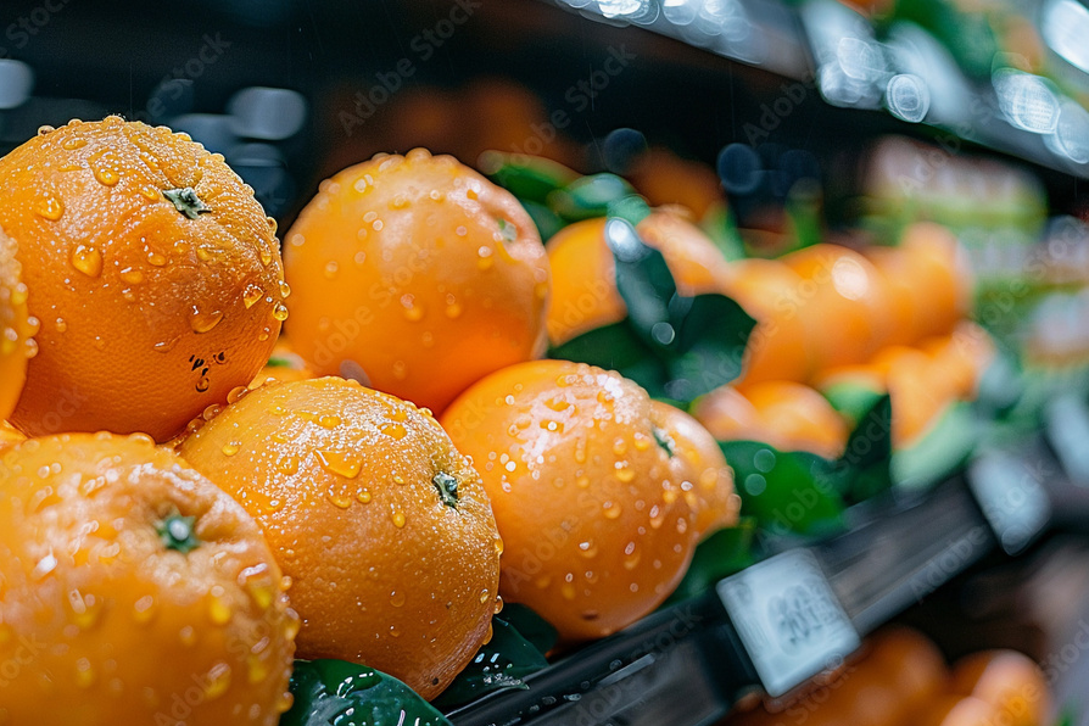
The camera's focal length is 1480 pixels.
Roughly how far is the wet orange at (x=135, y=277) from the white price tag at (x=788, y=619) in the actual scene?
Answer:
25.7 cm.
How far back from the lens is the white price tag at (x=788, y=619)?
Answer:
49.7 cm.
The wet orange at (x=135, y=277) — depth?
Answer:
35.8 cm.
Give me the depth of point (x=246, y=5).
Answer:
47.8 cm.
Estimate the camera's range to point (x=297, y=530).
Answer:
35.2 cm.
